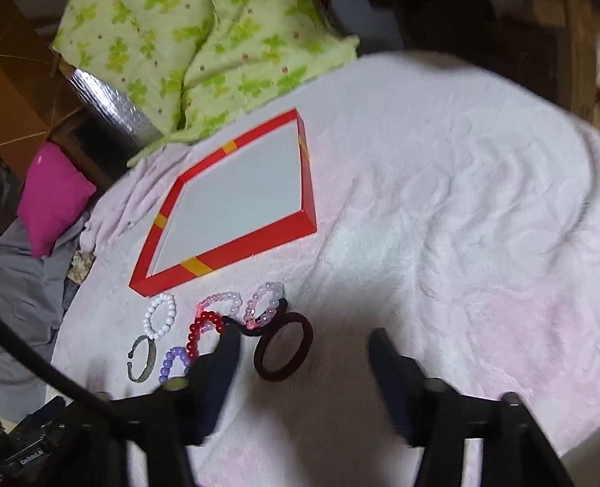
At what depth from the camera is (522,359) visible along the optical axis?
0.123m

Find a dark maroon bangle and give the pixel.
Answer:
[283, 344]

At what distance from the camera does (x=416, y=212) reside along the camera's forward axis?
8.85 inches

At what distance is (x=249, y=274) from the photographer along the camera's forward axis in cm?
27.6

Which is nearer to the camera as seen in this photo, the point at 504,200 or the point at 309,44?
the point at 504,200

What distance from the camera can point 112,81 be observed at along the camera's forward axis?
0.757m

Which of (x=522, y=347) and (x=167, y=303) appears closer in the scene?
(x=522, y=347)

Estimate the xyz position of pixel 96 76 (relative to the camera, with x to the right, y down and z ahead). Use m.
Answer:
(-0.805, -0.682, 0.722)

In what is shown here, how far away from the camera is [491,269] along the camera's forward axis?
16.5 centimetres

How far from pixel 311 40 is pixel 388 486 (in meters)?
1.001

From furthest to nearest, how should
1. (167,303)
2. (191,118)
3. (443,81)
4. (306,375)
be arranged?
1. (191,118)
2. (443,81)
3. (167,303)
4. (306,375)

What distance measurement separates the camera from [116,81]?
0.764 metres

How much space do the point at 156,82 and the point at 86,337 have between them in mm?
857

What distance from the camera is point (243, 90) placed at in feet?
2.433

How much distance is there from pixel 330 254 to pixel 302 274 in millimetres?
30

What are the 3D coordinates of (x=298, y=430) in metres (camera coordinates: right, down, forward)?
(-0.001, 0.132, 0.163)

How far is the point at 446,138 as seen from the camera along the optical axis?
264mm

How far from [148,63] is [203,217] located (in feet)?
2.680
